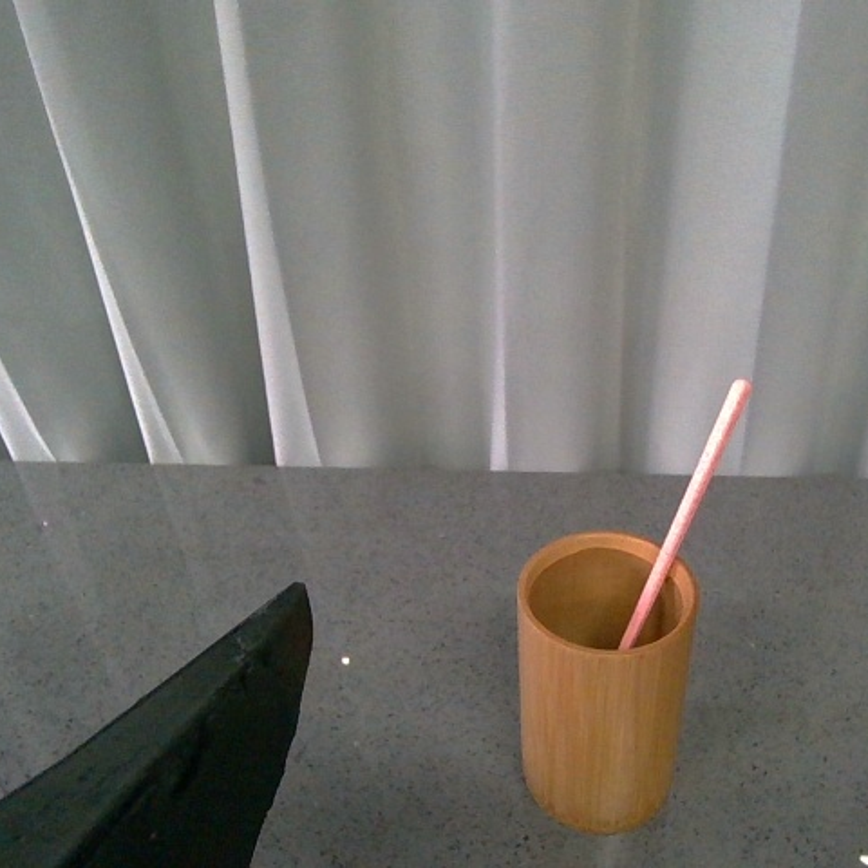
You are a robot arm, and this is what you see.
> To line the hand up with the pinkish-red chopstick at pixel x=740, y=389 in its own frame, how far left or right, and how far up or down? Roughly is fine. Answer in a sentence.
In the tool frame, pointing the fingers straight at the pinkish-red chopstick at pixel x=740, y=389 calls for a shift of 8 cm right and 6 cm down.
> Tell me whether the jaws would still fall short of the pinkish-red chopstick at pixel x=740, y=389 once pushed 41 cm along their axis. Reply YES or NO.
NO
